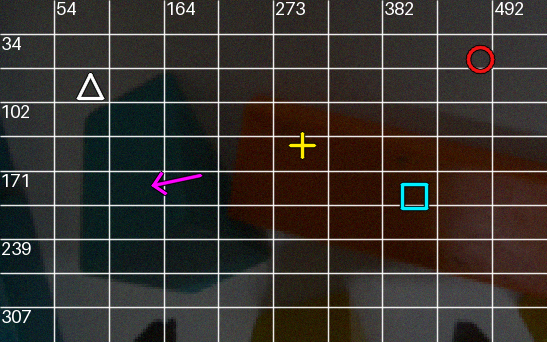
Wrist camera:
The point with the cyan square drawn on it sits 9.6 centimetres from the camera.
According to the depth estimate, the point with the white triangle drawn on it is 11.4 centimetres from the camera.
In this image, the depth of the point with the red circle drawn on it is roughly 9.3 centimetres.
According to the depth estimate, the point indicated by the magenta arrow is 9.8 centimetres from the camera.
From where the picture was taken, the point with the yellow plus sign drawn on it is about 9.6 centimetres away.
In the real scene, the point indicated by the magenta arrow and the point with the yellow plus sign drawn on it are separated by 3.5 centimetres, point to point.
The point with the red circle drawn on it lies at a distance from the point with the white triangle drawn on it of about 10.2 centimetres.
